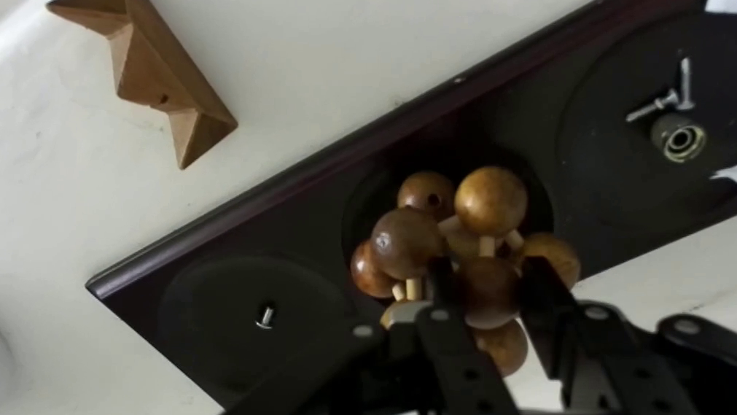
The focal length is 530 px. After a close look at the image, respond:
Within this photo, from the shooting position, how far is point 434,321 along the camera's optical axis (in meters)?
0.124

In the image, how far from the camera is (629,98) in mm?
197

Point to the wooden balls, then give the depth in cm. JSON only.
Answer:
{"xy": [463, 243], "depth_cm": 17.8}

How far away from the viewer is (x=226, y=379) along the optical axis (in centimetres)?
26.8

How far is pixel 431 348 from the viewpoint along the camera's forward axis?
10.9cm

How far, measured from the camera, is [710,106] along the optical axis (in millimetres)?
199

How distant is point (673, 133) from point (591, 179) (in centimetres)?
3.4

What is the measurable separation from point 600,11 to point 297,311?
0.173 metres

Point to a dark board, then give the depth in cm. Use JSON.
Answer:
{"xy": [311, 213], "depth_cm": 21.7}

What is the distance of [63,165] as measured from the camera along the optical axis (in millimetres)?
216

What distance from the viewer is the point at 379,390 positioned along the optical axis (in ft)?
0.384

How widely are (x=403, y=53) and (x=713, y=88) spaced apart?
116 mm

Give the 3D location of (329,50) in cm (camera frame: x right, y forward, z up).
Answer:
(-1.4, 19.4, 5.6)

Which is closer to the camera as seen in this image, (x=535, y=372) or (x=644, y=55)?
(x=644, y=55)

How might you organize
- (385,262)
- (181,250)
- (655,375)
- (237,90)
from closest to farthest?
(655,375), (385,262), (237,90), (181,250)

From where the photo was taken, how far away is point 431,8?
186mm

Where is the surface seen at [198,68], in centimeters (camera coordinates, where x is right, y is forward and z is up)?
(-6.1, 19.7, 5.0)

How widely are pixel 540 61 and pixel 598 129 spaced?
1.51 inches

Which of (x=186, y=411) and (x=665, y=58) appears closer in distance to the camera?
(x=665, y=58)
